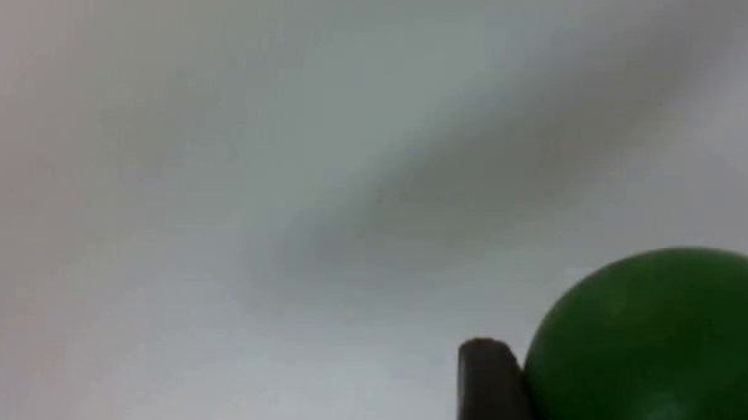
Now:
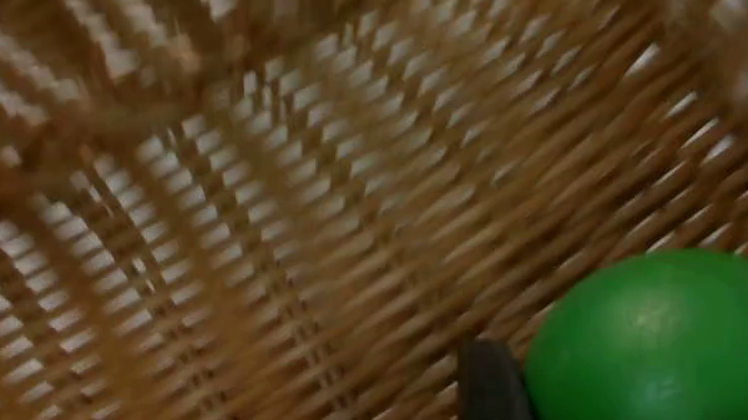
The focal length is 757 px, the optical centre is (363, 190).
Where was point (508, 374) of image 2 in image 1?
on the gripper
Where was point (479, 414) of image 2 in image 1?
on the gripper
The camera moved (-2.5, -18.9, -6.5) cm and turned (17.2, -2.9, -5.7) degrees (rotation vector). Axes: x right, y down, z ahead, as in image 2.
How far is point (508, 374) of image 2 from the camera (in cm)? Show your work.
Same point in image 1: it moves with the camera, so can't triangulate
Depth by eye ≈ 10.3 cm
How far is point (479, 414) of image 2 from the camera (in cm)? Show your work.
Same point in image 1: it moves with the camera, so can't triangulate
Depth by eye ≈ 9.2 cm
